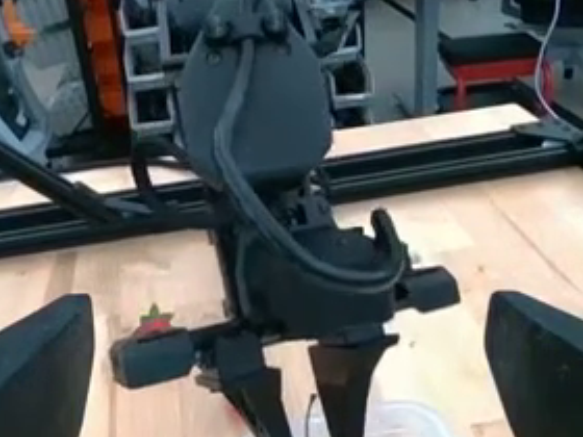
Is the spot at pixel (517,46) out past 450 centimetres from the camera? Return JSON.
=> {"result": false}
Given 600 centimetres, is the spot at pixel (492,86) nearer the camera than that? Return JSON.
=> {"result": true}
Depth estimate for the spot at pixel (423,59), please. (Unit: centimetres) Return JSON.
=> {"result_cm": 270.2}
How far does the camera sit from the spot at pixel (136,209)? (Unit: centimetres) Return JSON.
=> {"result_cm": 68.2}
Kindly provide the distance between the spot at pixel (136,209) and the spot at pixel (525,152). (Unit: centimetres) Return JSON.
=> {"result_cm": 41.5}
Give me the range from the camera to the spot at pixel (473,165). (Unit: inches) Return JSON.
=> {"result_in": 28.6}
